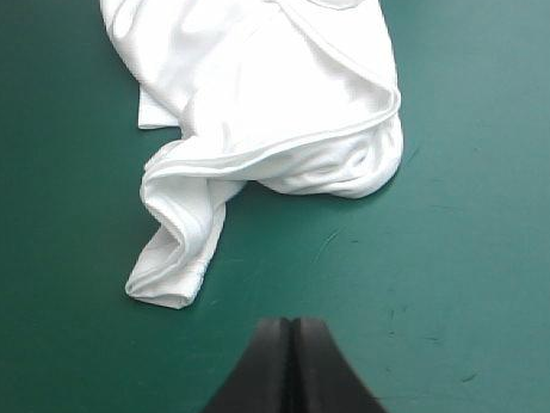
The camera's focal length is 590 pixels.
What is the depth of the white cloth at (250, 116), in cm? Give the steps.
True size ≈ 17.2 cm
Edges: (139, 126), (399, 105)
Apparent size = √((399 - 139)² + (126 - 105)²) = 261 px
Distance = focal length · true size / apparent size = 590 · 17.2 / 261 = 38.9 cm
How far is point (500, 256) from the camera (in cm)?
31.5
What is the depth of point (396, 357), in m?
0.279
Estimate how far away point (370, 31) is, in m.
0.449
